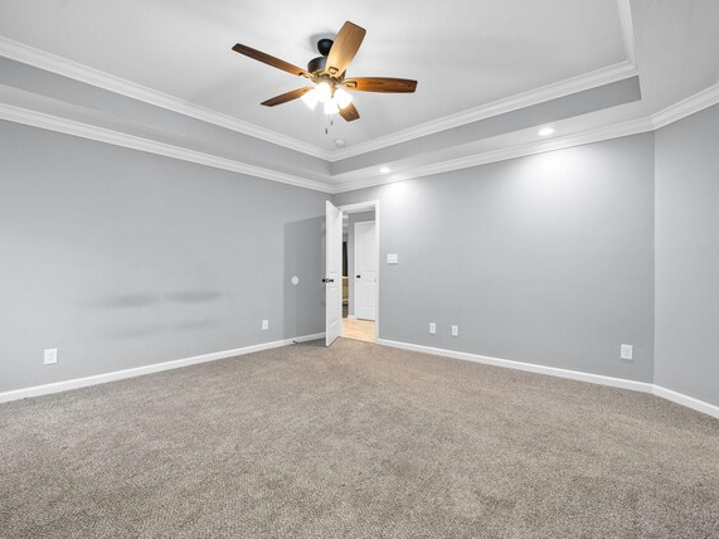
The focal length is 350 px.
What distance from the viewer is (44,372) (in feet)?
10.6

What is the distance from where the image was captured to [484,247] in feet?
13.3

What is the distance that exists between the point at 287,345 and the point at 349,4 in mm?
4049

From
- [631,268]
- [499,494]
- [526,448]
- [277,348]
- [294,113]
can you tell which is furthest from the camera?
[277,348]

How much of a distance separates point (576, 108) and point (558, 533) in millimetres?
3135

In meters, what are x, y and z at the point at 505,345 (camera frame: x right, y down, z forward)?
(1.66, 0.86, 3.89)

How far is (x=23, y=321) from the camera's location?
313 cm

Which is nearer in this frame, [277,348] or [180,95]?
[180,95]

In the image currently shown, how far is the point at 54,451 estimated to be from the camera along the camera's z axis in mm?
2233

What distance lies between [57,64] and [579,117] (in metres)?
4.28

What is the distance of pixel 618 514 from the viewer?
1528mm

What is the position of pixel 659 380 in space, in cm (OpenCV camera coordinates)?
(261, 97, 293)

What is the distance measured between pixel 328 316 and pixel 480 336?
6.84ft

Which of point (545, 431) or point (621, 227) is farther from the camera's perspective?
point (621, 227)

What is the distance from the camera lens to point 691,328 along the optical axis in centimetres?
267

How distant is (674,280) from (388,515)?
2.96 m

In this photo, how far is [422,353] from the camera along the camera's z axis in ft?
15.1

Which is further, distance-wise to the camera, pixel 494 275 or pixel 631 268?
pixel 494 275

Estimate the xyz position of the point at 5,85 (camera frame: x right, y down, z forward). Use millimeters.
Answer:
(-2573, -1346, 2697)

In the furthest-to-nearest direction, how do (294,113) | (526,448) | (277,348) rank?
1. (277,348)
2. (294,113)
3. (526,448)

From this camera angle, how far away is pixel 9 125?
3.07 meters

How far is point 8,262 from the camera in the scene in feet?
10.1

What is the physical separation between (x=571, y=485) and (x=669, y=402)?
70.8 inches
